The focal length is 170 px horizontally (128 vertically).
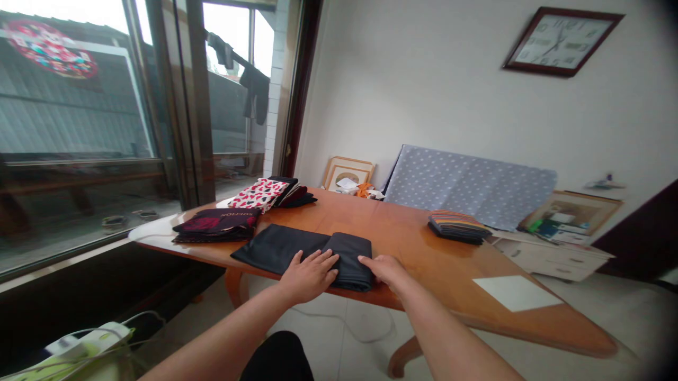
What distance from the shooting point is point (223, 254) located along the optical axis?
421 millimetres

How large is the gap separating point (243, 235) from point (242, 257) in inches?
3.56

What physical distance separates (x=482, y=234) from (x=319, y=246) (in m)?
0.658

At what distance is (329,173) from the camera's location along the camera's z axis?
1.823m

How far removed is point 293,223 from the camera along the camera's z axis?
62.3cm

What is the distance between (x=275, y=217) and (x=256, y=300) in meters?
0.416

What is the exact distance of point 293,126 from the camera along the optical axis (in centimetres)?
143.7

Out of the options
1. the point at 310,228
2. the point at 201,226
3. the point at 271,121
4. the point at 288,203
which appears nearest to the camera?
the point at 201,226

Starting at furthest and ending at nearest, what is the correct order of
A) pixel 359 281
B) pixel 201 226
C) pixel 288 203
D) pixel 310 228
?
pixel 288 203
pixel 310 228
pixel 201 226
pixel 359 281

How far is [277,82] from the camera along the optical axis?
4.310ft

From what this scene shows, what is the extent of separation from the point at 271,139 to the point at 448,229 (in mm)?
1634

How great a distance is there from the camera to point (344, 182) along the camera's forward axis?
1728 millimetres

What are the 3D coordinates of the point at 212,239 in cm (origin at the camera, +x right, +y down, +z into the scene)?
(-34.1, 15.5, 45.0)

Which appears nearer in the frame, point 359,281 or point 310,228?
point 359,281

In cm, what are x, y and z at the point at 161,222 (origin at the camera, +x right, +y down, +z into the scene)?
(-59.2, 11.8, 56.0)

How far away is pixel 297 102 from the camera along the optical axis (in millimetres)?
1342

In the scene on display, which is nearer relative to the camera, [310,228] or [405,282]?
[405,282]

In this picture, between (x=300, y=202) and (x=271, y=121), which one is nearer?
(x=300, y=202)

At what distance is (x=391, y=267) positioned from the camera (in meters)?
0.347

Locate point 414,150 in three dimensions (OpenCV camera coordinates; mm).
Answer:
(627, -506, 1435)

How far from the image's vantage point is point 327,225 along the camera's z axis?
2.119 feet

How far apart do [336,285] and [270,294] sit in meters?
0.148

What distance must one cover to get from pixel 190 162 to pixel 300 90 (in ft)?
3.609
